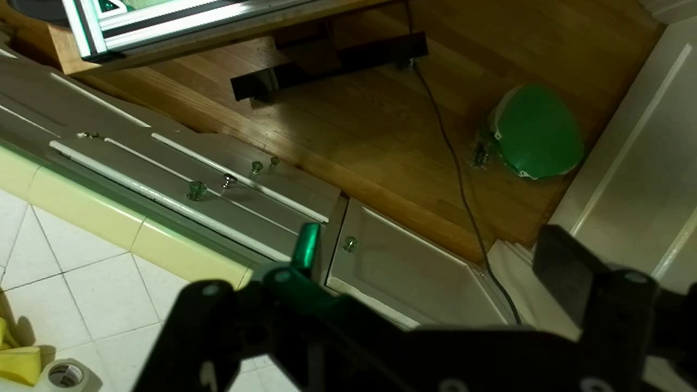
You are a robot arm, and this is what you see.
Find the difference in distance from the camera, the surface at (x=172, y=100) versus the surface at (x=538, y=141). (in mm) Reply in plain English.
Estimated 218 mm.
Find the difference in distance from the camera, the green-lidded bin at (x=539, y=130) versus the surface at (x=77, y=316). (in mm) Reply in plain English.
Estimated 620 mm.
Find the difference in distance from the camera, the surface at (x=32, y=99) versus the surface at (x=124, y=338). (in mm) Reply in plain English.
Estimated 243 mm.
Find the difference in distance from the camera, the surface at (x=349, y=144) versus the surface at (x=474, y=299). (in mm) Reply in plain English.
Estimated 442 mm.
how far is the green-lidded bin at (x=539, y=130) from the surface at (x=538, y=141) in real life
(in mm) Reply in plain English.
approx 34 mm
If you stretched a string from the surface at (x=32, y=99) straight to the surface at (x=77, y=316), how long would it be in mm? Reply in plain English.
My estimate is 515 mm.
